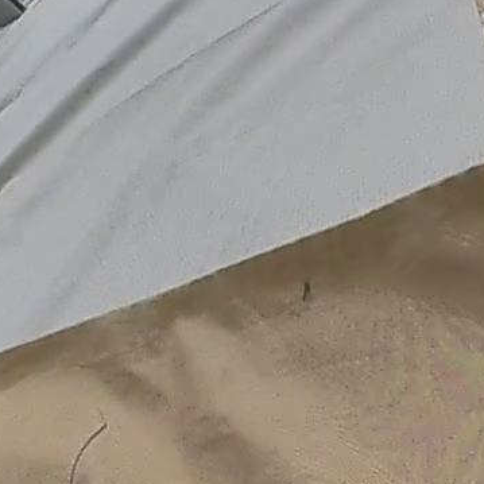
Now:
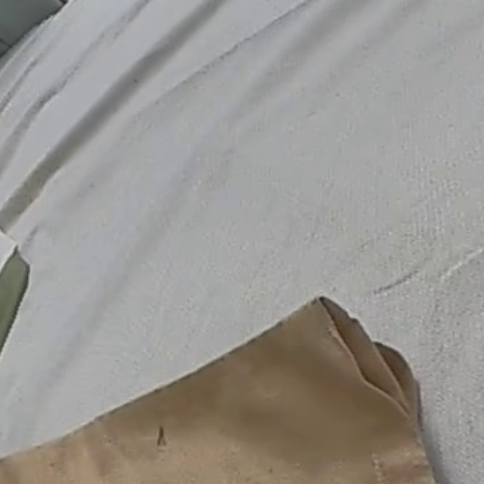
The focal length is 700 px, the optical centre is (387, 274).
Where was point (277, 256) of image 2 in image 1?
[215, 266]
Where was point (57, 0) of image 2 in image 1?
[15, 9]
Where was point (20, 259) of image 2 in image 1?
out of view
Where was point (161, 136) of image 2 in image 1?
[109, 148]
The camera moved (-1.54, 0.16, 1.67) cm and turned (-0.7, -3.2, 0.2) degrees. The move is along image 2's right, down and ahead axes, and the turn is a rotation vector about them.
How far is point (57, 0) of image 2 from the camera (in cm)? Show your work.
Same point in image 1: (15, 9)
Lens distortion: too large to triangulate
Estimated depth ≈ 125.3 cm
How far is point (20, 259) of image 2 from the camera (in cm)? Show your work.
Same point in image 1: out of view, so can't triangulate
Estimated depth ≈ 59.3 cm
